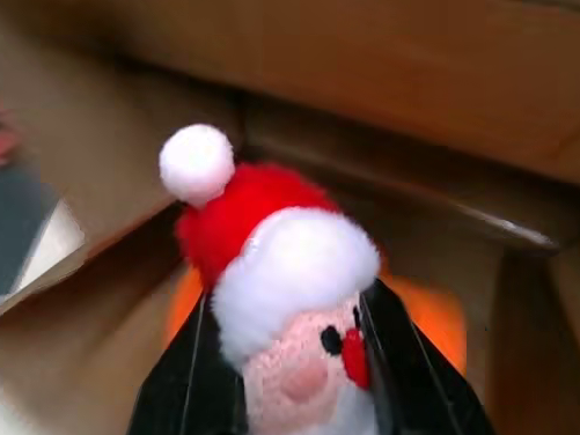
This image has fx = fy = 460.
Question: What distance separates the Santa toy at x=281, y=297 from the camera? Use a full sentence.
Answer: The range from the camera to the Santa toy at x=281, y=297 is 2.7 inches.

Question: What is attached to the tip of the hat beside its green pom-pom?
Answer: The pom-pom on the hat is white, not green, and nothing else is visibly attached beside it.

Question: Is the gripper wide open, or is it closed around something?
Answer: The gripper appears to be closed around a plush toy.

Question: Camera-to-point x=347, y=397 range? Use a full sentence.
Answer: In this image, the depth of point x=347, y=397 is roughly 2.6 inches.

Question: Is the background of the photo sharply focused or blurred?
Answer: The background is noticeably blurred.

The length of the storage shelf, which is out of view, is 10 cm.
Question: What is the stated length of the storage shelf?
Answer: 10 cm

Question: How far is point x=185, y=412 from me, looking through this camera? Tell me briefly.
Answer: The photo places point x=185, y=412 at a depth of 2.3 inches.

